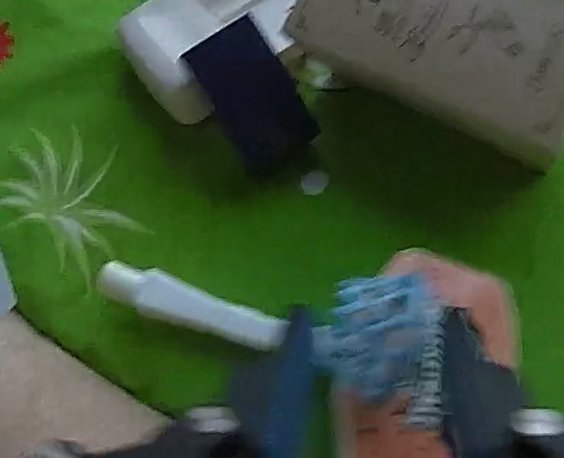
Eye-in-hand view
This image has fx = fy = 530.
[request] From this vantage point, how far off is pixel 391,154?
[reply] about 18.8 centimetres
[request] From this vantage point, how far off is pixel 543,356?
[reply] about 14.6 centimetres
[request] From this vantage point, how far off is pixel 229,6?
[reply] about 23.3 centimetres
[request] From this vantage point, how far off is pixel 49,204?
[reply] about 19.8 centimetres
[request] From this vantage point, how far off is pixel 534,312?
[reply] about 15.3 centimetres
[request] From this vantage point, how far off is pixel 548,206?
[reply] about 16.8 centimetres
